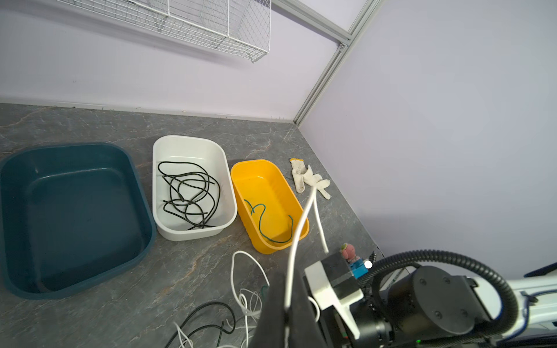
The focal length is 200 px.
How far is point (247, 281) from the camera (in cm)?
43.3
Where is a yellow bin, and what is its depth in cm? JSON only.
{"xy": [260, 184], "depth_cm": 61.4}
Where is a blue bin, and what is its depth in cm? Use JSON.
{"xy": [78, 230], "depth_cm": 34.3}
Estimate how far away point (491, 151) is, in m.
0.531
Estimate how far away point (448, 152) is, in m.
0.597
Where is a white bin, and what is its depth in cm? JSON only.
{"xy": [173, 148], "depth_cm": 49.9}
